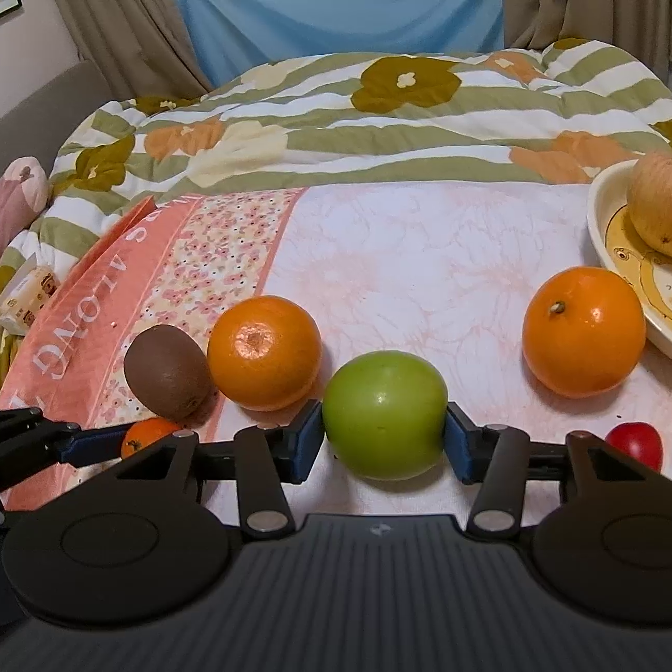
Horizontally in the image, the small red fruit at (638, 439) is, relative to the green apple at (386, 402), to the right.
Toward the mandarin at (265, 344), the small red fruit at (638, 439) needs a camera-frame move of 0.16m to the left, 0.04m up and 0.04m forward.
